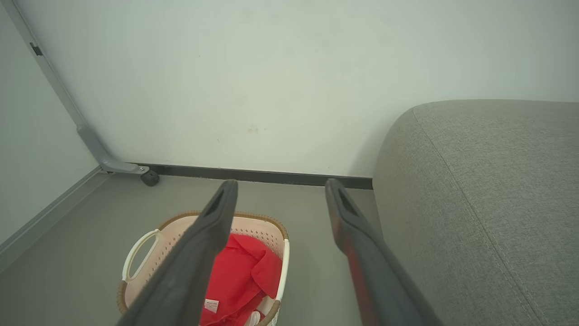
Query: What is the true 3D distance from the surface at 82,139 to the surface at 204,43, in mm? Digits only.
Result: 596
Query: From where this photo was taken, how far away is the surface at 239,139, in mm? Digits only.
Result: 698
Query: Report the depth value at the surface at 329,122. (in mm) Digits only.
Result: 606
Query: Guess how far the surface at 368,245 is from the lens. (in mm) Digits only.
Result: 73
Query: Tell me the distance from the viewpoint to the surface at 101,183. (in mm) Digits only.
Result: 839
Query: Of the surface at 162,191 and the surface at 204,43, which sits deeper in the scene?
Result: surface at 162,191
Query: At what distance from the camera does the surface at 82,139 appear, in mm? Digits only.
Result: 744
